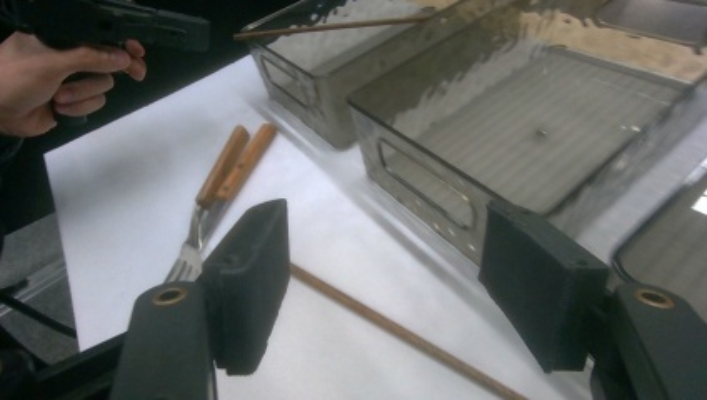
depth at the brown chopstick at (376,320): 22 centimetres
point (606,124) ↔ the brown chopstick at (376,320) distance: 25 centimetres
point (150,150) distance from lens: 39 centimetres
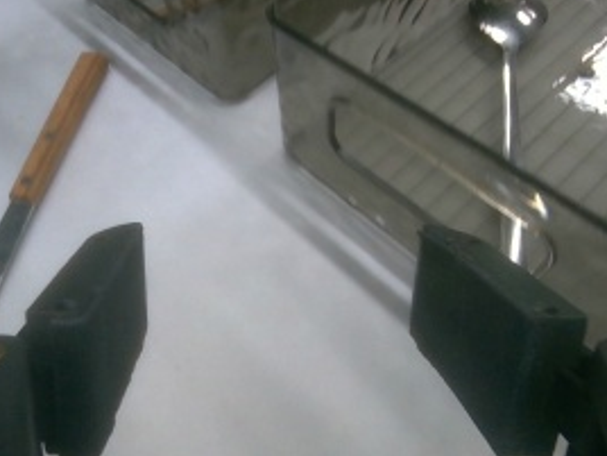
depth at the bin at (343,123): 18 centimetres
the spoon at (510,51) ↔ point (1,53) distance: 29 centimetres
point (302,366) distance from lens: 19 centimetres
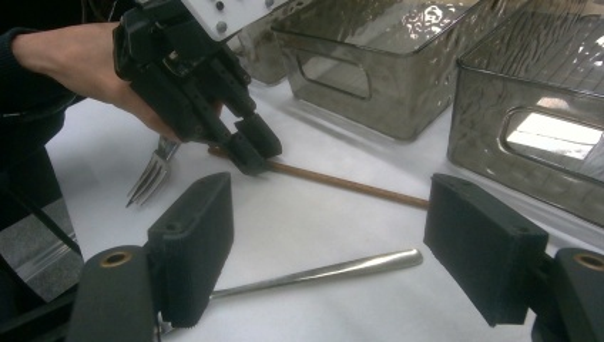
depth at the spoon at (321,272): 19 centimetres
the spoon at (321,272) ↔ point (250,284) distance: 5 centimetres
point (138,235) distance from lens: 25 centimetres
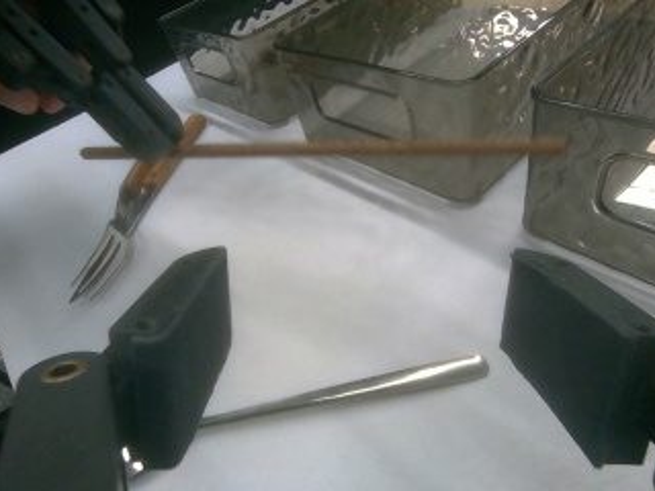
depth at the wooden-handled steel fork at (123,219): 32 centimetres
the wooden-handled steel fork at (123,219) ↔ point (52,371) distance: 28 centimetres
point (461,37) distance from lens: 41 centimetres
